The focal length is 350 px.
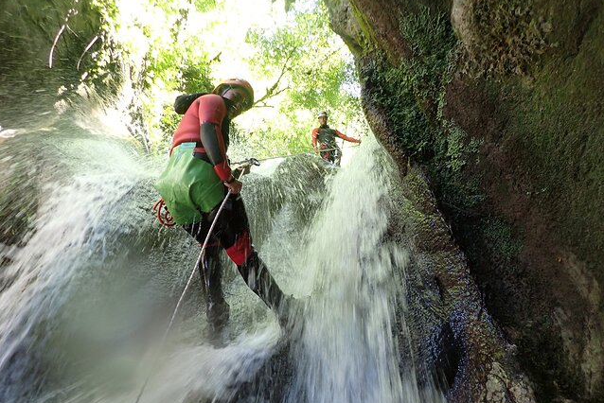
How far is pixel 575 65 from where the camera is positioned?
2.31 metres

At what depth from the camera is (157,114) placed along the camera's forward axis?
349 inches

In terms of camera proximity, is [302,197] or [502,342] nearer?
[502,342]

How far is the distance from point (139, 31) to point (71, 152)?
4.22 m

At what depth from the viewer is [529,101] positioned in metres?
2.59

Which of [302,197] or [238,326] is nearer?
[238,326]

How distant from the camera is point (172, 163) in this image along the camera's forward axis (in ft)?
10.5

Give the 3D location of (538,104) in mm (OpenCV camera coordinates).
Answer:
(1711, -703, 2540)

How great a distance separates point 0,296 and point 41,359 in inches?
27.9

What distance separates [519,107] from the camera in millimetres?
2671

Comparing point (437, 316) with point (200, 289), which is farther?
point (200, 289)

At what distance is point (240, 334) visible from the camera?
3.95 m

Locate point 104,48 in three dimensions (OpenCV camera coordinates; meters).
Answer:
(-3.98, -3.08, 7.06)

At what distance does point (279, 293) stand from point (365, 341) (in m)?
0.97

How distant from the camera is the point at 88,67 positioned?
6651mm

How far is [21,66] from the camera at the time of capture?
17.1ft

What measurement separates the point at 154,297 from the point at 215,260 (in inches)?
65.8

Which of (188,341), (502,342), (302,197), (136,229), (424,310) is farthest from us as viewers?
(302,197)

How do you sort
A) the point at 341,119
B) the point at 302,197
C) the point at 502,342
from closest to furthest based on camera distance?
1. the point at 502,342
2. the point at 302,197
3. the point at 341,119

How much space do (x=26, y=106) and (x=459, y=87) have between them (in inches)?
232

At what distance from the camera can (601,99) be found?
2.18 metres

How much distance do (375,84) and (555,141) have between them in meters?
2.02

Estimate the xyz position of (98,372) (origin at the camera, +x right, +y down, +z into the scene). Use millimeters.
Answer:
(-2071, 1742, 3574)
